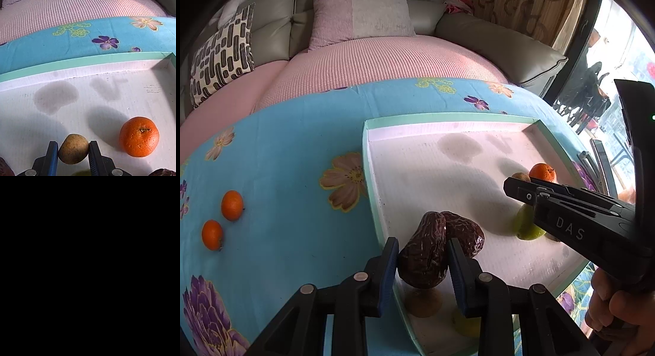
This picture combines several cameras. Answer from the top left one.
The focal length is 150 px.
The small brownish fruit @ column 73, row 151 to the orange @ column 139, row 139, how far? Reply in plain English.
Looks like 58 mm.
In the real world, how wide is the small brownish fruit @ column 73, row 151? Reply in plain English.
It's about 22 mm across.
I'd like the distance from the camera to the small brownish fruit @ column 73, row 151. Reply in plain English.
Maybe 110 mm.
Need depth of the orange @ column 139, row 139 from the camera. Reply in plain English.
About 115 mm.
